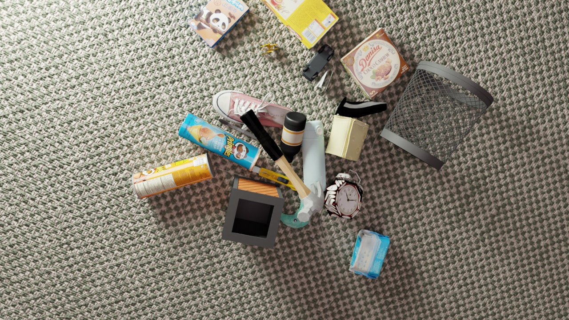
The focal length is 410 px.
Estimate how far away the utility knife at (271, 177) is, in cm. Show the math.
Edge pixels: (252, 168), (293, 185)
Actual size across the view: about 13.1 cm
Size in pixels = sqrt((293 - 252)^2 + (185 - 168)^2) = 44 px
Distance from the camera = focal length * actual size / size in pixels = 410 * 13.1 / 44 = 122.1 cm
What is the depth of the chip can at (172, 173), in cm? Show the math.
Edge pixels: (133, 187), (210, 164)
Actual size across the view: about 22.7 cm
Size in pixels = sqrt((210 - 133)^2 + (187 - 164)^2) = 80 px
Distance from the camera = focal length * actual size / size in pixels = 410 * 22.7 / 80 = 116.3 cm
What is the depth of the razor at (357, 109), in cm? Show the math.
Edge pixels: (339, 103), (386, 109)
Actual size across the view: about 13.7 cm
Size in pixels = sqrt((386 - 339)^2 + (109 - 103)^2) = 47 px
Distance from the camera = focal length * actual size / size in pixels = 410 * 13.7 / 47 = 119.5 cm
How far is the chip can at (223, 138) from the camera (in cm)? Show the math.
Edge pixels: (182, 123), (257, 160)
Actual size across the view: about 23.6 cm
Size in pixels = sqrt((257 - 182)^2 + (160 - 123)^2) = 84 px
Distance from the camera = focal length * actual size / size in pixels = 410 * 23.6 / 84 = 115.2 cm
